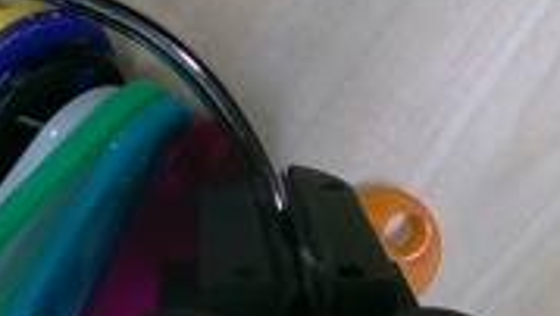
Estimate the distance between the camera and the spot at [530, 242].
Answer: 13.2 cm
Which is at a greater distance from the camera, the orange tag at [405, 233] or the green tag at [29, 195]?
Answer: the orange tag
Camera-to-spot at [258, 311] range?
Answer: 7.3 cm
